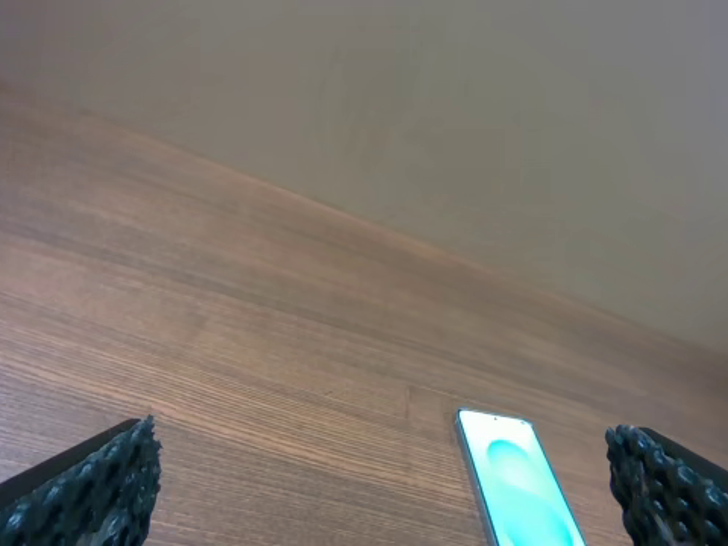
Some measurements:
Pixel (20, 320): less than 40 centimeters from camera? yes
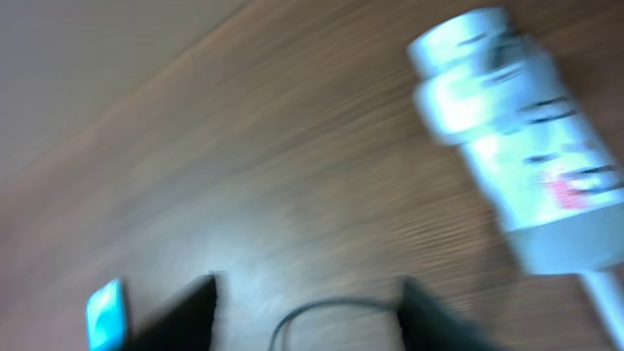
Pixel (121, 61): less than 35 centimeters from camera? no
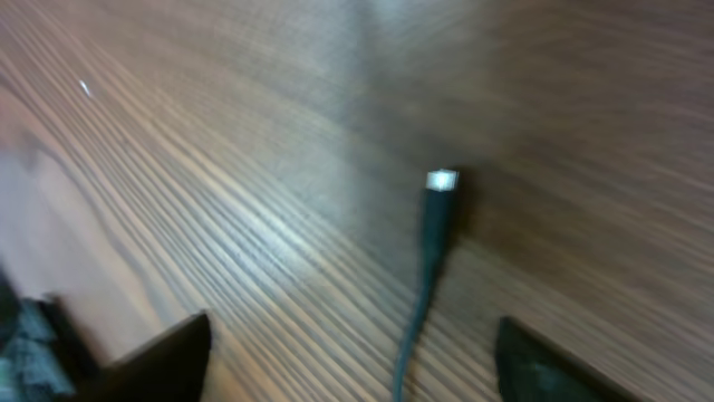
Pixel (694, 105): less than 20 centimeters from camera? yes
